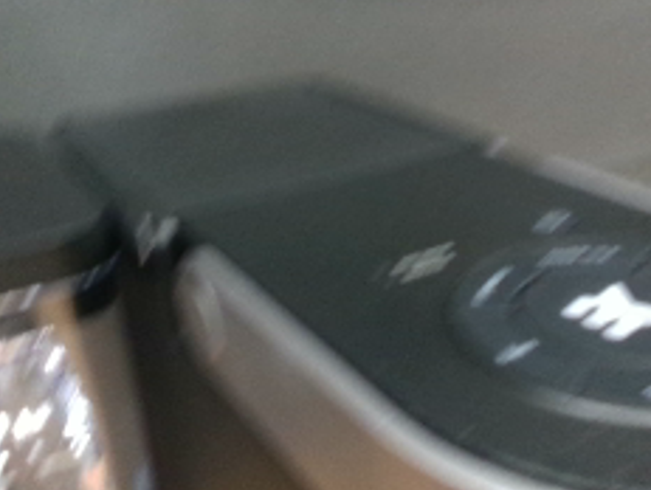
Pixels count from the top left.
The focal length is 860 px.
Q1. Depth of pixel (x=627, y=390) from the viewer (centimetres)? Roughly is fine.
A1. 15 centimetres

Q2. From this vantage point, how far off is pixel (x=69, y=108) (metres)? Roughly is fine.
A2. 0.43 metres

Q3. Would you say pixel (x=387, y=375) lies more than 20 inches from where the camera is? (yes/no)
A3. no

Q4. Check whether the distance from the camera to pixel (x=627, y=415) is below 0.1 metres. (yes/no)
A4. no

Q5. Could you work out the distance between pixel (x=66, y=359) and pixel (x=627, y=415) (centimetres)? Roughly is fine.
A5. 15 centimetres

